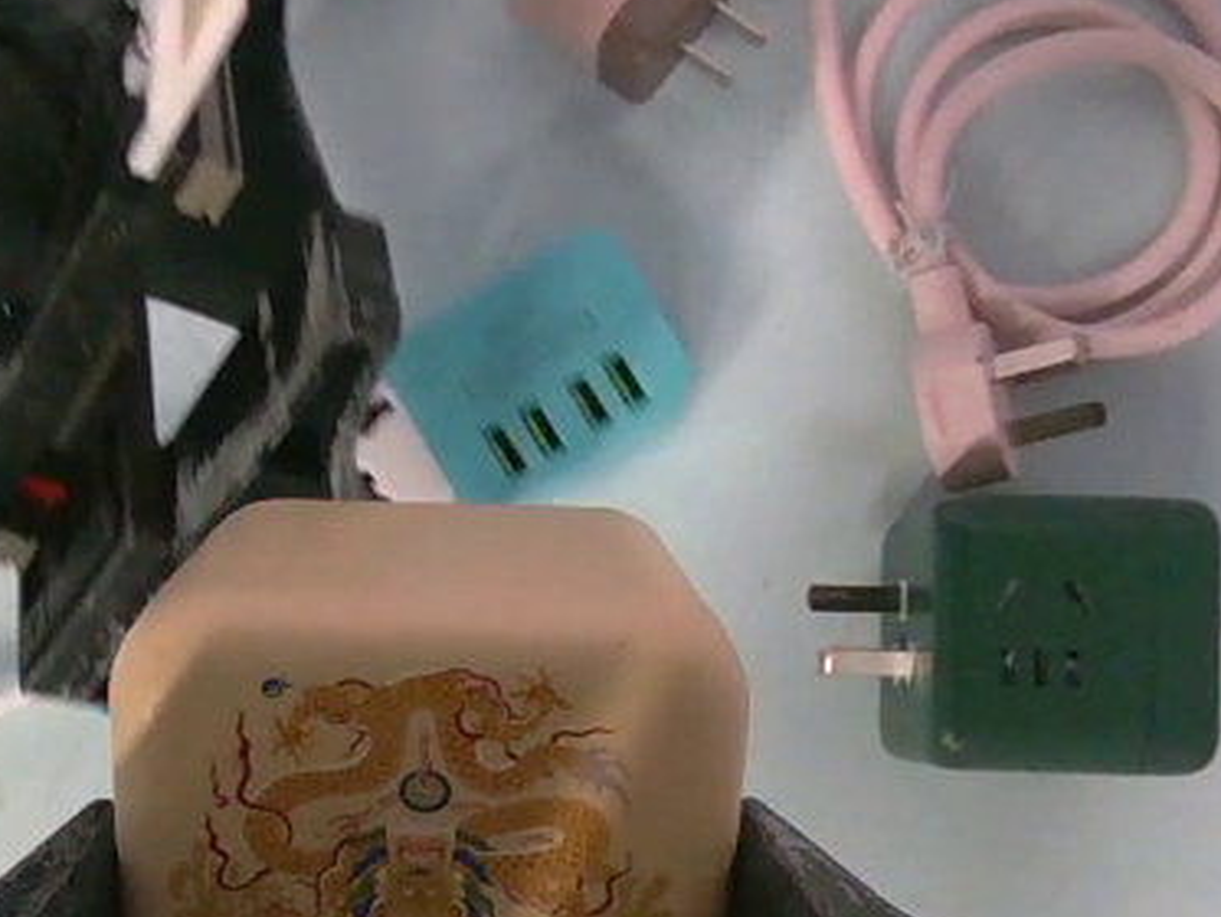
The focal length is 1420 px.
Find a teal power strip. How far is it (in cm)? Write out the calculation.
Position in the image: (541, 374)
Edges: (428, 443), (659, 306)
Apparent span = √((659 − 428)² + (443 − 306)²) = 269 px
True span ≈ 6.1 cm
Depth = focal length × true span / apparent span = 1420 × 6.1 / 269 = 32.2 cm
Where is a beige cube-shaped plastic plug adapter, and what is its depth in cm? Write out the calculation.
Position in the image: (427, 686)
Edges: (118, 831), (734, 846)
Apparent span = √((734 − 118)² + (846 − 831)²) = 616 px
True span ≈ 5.4 cm
Depth = focal length × true span / apparent span = 1420 × 5.4 / 616 = 12.4 cm
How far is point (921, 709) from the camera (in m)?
0.294
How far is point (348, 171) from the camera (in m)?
0.358
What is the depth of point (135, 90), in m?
0.197
